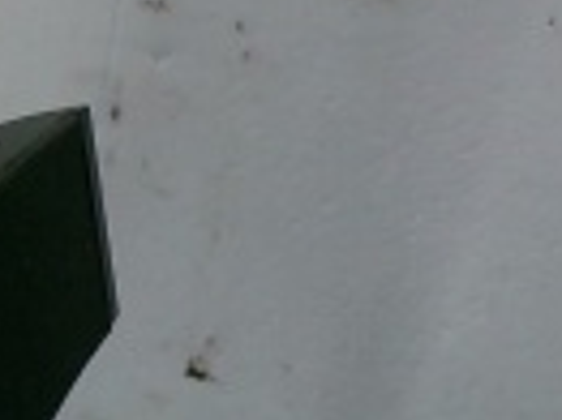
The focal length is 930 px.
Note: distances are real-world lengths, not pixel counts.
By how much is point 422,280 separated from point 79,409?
0.103 metres

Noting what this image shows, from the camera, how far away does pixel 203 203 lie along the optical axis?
0.878 feet

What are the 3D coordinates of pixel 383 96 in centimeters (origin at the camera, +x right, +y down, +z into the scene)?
(2.9, -3.1, 25.4)

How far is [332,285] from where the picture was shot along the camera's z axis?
26.7 centimetres

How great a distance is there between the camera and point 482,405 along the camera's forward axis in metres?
0.267

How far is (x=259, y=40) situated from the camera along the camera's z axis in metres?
0.257

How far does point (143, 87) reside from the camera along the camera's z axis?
10.39 inches

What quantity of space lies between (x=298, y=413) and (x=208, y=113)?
8.9 cm

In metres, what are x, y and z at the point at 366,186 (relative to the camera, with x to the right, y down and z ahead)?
(0.025, -0.007, 0.260)

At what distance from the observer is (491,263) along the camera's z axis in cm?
25.9

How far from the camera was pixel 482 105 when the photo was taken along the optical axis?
251mm

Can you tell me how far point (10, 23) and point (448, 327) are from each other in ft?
0.479

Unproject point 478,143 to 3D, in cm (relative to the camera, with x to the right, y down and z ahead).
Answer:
(5.5, -1.8, 25.3)

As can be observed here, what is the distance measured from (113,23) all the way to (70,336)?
177 millimetres

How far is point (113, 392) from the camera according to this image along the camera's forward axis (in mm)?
281

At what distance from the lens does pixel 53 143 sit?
94mm

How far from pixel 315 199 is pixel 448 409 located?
0.235 ft

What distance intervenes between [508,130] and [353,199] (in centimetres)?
4.7
